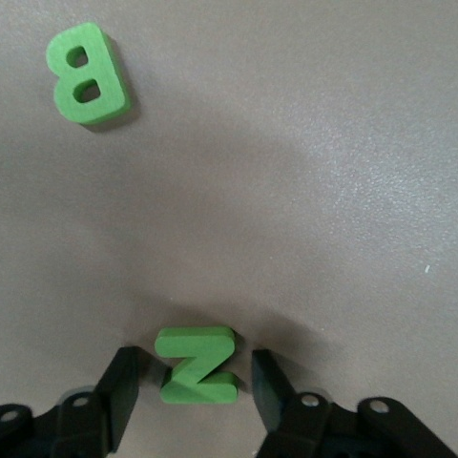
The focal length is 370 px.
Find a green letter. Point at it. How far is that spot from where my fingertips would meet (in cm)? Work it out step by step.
Where the fingertips would meet: at (195, 364), depth ≈ 16.4 cm
Green letter: at (85, 38), depth ≈ 12.7 cm
Forward = object depth − fingertip depth = 12.7 − 16.4 = -3.7 cm
Right of the fingertips ≈ -3.6 cm
Down from the fingertips ≈ -12.6 cm
Total distance = √(forward² + right² + down²) = √((-3.7)² + (-3.6)² + (-12.6)²) = 13.6 cm
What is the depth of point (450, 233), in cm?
13.7
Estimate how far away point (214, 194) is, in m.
0.14
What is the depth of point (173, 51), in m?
0.13
